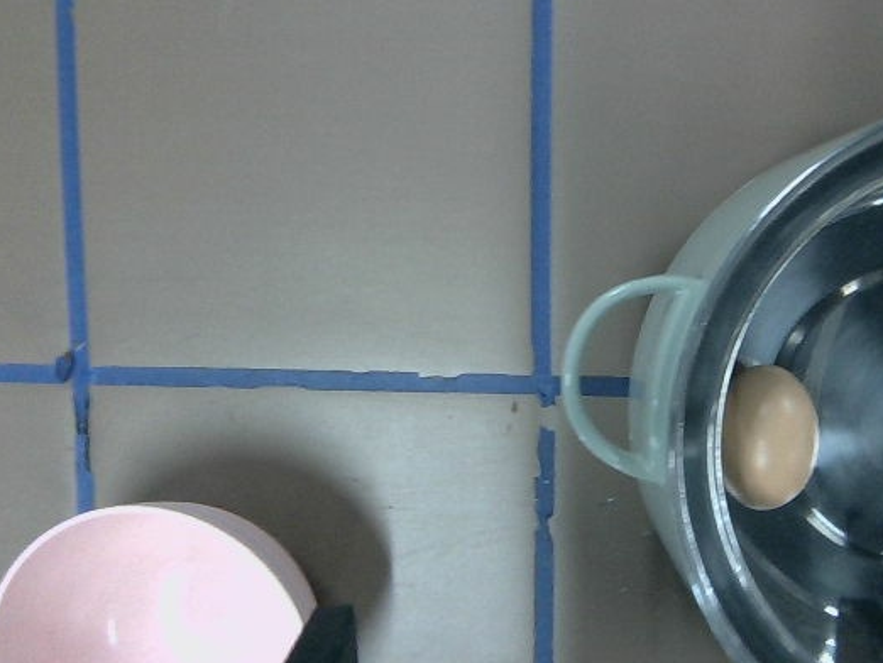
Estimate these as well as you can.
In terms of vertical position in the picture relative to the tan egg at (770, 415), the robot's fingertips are further down.
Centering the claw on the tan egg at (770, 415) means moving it 0.08 metres to the right and 0.01 metres up.
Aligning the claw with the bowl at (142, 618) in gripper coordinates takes 0.21 metres to the left and 0.11 metres down.
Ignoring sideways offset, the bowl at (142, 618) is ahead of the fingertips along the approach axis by 0.23 metres.
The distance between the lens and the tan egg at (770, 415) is 0.31 metres.
